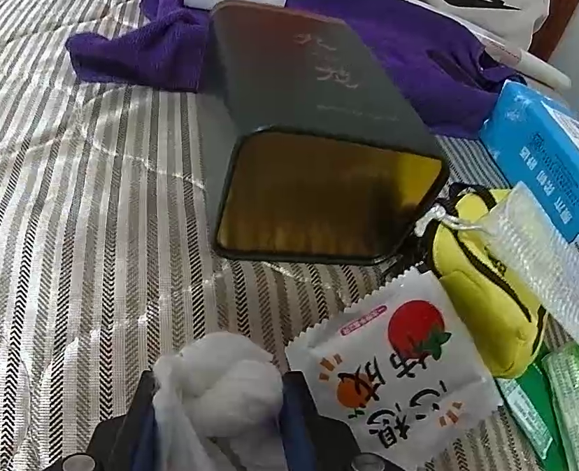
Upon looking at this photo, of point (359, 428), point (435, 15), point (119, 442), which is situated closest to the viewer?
point (119, 442)

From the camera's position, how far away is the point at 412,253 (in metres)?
0.175

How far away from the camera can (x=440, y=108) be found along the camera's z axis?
0.280m

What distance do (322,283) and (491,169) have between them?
0.196 metres

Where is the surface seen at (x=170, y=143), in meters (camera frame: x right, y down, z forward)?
(-0.057, -0.046, 0.203)

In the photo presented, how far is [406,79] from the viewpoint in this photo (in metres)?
0.259

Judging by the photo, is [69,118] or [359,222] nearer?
[359,222]

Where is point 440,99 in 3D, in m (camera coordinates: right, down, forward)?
(0.106, -0.094, 0.273)

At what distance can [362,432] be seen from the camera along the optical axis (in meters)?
0.131

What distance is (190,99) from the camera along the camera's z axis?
23.3 centimetres

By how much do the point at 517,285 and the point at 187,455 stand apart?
0.489 feet

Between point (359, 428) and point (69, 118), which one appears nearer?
point (359, 428)

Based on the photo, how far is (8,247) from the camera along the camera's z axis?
138 mm

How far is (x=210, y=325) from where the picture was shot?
14.6 centimetres

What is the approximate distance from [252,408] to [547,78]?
2.246 feet

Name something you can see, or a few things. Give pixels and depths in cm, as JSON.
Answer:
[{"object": "knotted white cloth wad", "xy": [228, 384], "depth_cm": 10.4}, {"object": "yellow pouch", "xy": [487, 278], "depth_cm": 16.2}, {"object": "white tomato snack packet", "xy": [396, 369], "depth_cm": 13.8}, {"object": "dark green box", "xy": [312, 124], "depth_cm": 13.0}]

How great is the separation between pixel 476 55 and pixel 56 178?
0.413m

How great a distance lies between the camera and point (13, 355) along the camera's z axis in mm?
114
